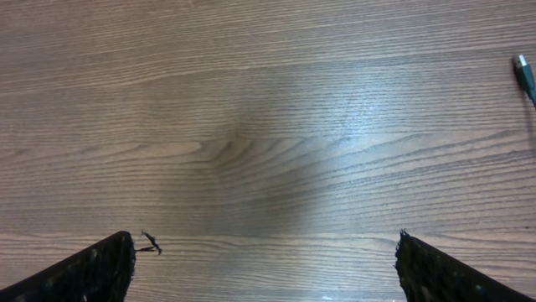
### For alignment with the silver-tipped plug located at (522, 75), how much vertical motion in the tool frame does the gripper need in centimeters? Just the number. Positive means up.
1.6

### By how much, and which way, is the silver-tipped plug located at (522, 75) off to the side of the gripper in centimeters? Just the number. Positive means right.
28.6

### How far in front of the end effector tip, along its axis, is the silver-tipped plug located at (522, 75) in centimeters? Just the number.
24.0

